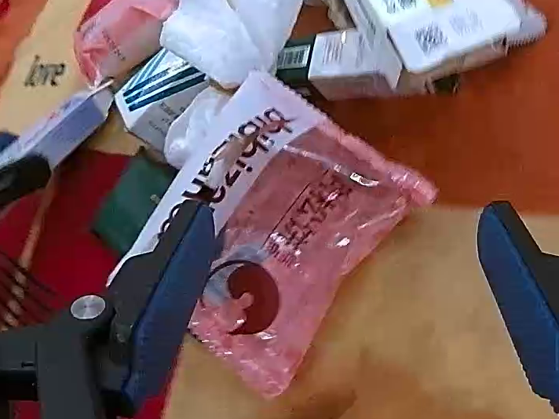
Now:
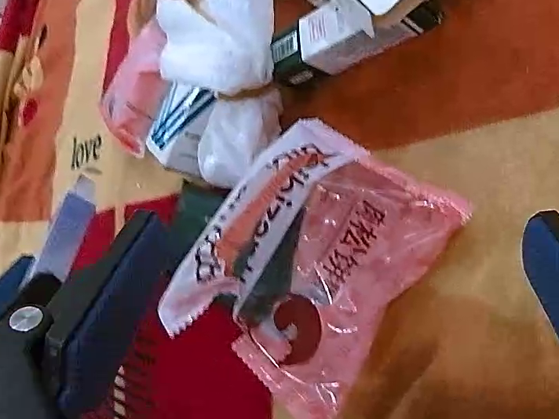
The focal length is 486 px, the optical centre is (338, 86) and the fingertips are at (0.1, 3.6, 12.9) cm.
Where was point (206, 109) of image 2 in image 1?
[192, 88]
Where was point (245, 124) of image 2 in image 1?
[227, 118]
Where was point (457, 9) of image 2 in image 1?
[474, 84]
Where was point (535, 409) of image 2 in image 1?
out of view
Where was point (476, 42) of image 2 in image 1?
[482, 122]
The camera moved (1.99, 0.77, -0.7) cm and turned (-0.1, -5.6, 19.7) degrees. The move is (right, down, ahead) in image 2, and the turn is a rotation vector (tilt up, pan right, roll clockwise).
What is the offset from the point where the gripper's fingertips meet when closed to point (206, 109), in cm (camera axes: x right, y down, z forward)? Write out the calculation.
Match in image 1: (192, 88)
Lens distortion: small
Corrected for the turn = (192, 88) rotated by (0.1, 5.6, -19.7) degrees = (250, 127)
Disparity in x = 250 - 206 = 44 px
Pixels from centre = 250 - 338 = -88 px
Depth = (focal length * move right - pixels from centre * move ahead) / disparity = (486 * 1.99 - (-88) * (-0.7)) / 44 = (967.14 - 61.6) / 44 = 905.54 / 44 = 20.6 cm
Right of the camera = (x - centre x) * depth / focal length = (206 - 338) * 20.6 / 486 = -5.6 cm
Down from the camera = (y - centre y) * depth / focal length = (109 - 86) * 20.6 / 486 = 1.0 cm
Offset = (right, down, depth) - fingertips = (-5.6, 1.0, 20.6) - (0.1, 3.6, 12.9) = (-5.7, -2.6, 7.7) cm
If I closed now, would that point be between the fingertips? no
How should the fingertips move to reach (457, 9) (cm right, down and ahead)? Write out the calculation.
Match in image 1: (474, 84)
Lens distortion: small
Corrected for the turn = (474, 84) rotated by (0.1, 5.6, -19.7) degrees = (517, 28)
Disparity in x = 517 - 457 = 60 px
Pixels from centre = 517 - 338 = 179 px
Depth = (focal length * move right - pixels from centre * move ahead) / disparity = (486 * 1.99 - 179 * (-0.7)) / 60 = (967.14 - (-125.3)) / 60 = 1092.44 / 60 = 18.2 cm
Right of the camera: about 4.6 cm
Down from the camera: about -3.0 cm
Offset = (right, down, depth) - fingertips = (4.6, -3.0, 18.2) - (0.1, 3.6, 12.9) = (4.5, -6.6, 5.3) cm
If I closed now, would that point be between the fingertips? no
